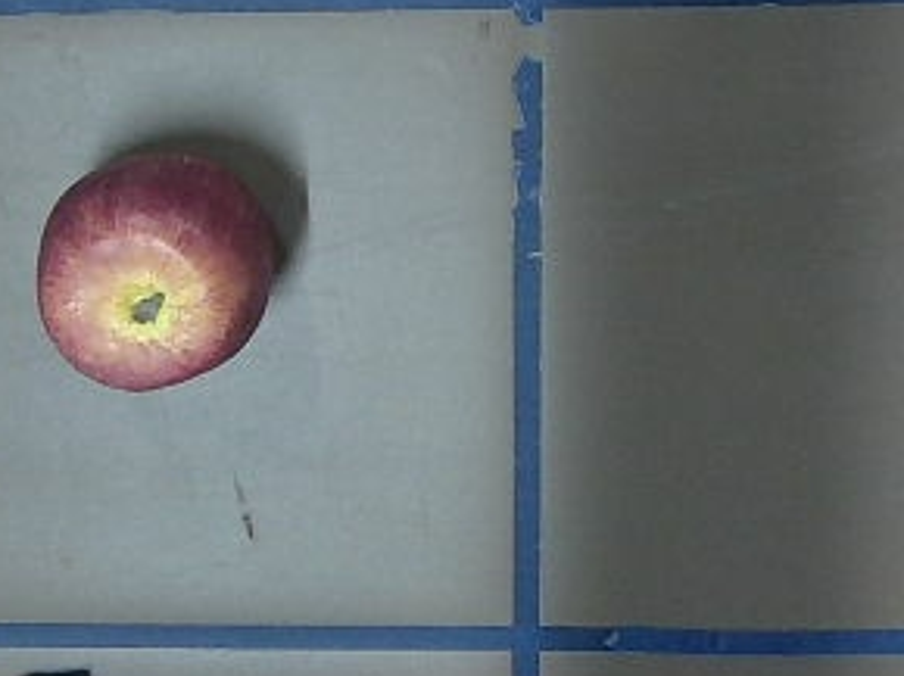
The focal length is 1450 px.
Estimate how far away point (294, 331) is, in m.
0.516
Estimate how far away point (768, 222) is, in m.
0.500
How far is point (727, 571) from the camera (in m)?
0.527
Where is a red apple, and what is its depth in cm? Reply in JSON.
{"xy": [154, 272], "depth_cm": 44.5}
